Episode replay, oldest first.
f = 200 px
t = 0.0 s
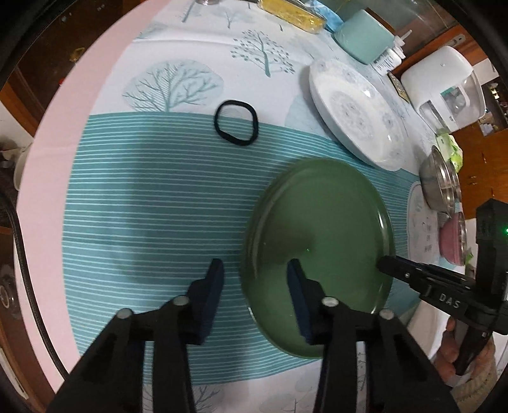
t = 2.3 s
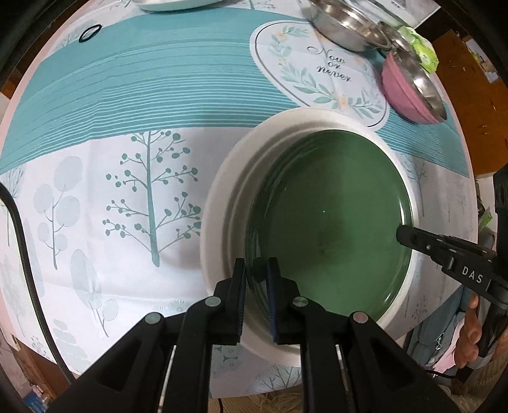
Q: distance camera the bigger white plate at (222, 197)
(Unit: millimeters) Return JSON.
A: {"value_mm": 118}
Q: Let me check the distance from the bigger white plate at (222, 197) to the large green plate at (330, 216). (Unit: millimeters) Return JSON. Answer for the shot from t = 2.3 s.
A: {"value_mm": 79}
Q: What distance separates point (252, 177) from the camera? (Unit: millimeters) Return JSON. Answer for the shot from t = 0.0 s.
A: {"value_mm": 132}
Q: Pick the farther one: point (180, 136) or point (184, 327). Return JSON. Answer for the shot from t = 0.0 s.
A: {"value": "point (180, 136)"}
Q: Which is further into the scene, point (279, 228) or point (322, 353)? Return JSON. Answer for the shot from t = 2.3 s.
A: {"value": "point (279, 228)"}
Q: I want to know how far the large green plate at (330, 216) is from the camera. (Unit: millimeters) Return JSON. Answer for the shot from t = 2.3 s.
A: {"value_mm": 137}
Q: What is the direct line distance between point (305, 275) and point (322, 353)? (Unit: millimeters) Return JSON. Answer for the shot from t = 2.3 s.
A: {"value_mm": 83}
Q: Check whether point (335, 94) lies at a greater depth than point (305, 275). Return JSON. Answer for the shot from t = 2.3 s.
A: {"value": true}
